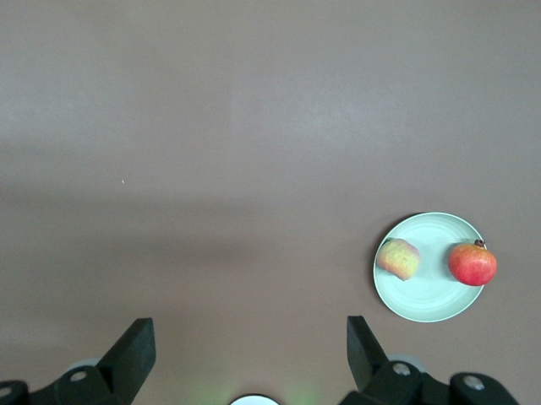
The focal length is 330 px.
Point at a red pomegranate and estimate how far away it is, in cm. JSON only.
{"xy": [472, 264], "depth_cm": 57.8}
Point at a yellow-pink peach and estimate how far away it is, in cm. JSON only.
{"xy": [397, 259], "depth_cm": 58.2}
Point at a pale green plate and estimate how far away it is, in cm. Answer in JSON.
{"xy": [431, 297], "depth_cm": 65.5}
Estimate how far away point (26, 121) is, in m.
0.62
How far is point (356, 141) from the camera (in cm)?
61.9
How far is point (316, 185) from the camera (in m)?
0.63
